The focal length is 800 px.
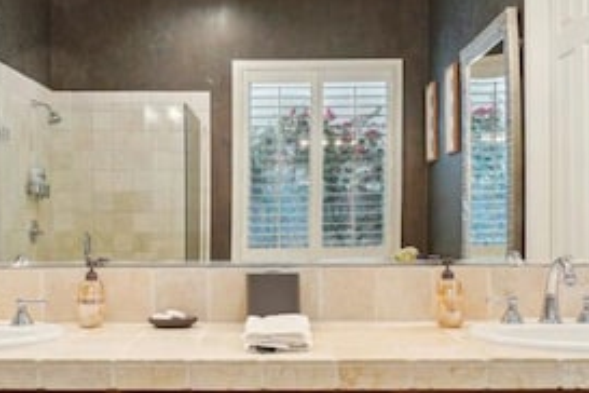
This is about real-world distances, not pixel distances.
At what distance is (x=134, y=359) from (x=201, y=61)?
0.98 meters

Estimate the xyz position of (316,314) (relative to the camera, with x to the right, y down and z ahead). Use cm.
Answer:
(6, 34, 228)

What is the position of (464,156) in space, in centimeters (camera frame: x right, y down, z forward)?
(48, -11, 233)

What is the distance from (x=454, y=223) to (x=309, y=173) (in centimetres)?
44

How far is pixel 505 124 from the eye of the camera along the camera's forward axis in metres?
2.38

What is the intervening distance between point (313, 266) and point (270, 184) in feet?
0.87

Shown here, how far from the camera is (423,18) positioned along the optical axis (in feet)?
7.68

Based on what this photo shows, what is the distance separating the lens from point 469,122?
2.34 meters

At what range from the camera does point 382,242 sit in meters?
2.32

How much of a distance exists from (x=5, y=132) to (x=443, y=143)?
1260 millimetres

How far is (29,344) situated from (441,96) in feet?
4.32

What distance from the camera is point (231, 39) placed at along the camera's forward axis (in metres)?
2.32

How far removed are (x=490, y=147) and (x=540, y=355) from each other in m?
0.78

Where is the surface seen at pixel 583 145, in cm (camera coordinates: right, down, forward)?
(83, -14, 242)

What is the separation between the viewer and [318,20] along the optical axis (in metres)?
2.33

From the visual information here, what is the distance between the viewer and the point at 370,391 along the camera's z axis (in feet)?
5.55

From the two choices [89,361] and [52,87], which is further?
[52,87]

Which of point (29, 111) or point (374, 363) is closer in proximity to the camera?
point (374, 363)

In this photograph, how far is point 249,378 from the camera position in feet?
5.47

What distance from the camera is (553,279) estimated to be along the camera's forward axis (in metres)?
2.28

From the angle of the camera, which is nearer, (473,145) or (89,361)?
(89,361)
